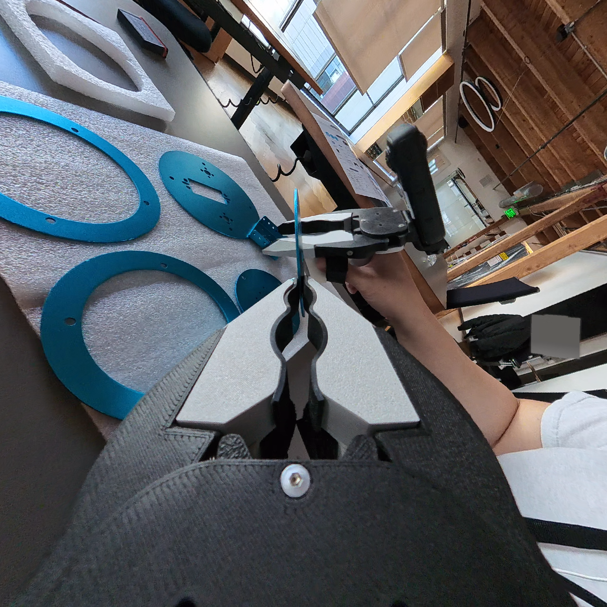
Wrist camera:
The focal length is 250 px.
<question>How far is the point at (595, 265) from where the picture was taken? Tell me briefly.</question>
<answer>Approximately 5.0 m.</answer>
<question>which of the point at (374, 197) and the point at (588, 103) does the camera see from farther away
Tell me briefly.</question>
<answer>The point at (588, 103) is the more distant one.</answer>
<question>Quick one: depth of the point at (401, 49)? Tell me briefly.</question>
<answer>4.8 m, roughly.</answer>
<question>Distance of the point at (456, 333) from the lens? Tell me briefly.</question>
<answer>I'd say 4.5 m.</answer>
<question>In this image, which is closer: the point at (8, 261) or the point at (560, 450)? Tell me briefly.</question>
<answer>Pretty sure it's the point at (8, 261).</answer>
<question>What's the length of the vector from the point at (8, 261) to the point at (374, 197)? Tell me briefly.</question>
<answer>Straight line: 0.7 m.</answer>
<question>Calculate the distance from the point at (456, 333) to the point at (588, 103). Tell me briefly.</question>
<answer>It's about 4.0 m.</answer>
